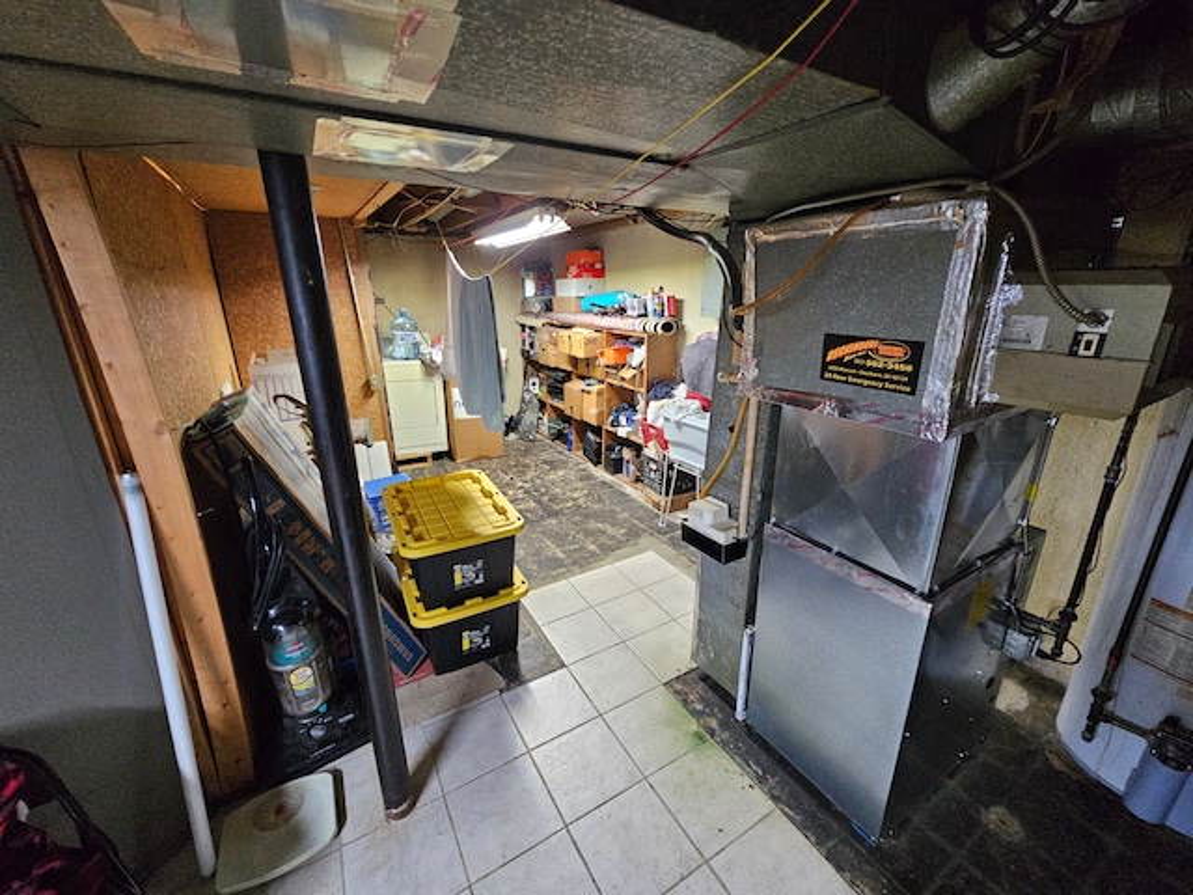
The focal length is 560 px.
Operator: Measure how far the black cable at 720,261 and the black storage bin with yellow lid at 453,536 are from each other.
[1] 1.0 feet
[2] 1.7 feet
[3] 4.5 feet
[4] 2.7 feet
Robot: 3
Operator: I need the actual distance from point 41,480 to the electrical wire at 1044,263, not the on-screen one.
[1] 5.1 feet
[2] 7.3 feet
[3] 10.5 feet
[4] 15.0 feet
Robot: 2
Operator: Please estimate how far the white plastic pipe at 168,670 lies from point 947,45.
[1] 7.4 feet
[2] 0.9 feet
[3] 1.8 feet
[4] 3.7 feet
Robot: 1
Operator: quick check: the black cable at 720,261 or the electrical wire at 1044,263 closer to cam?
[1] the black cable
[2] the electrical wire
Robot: 2
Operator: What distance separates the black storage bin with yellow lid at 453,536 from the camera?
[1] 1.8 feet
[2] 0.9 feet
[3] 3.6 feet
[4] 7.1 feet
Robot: 4
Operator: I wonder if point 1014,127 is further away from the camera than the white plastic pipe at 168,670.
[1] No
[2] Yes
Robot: 1
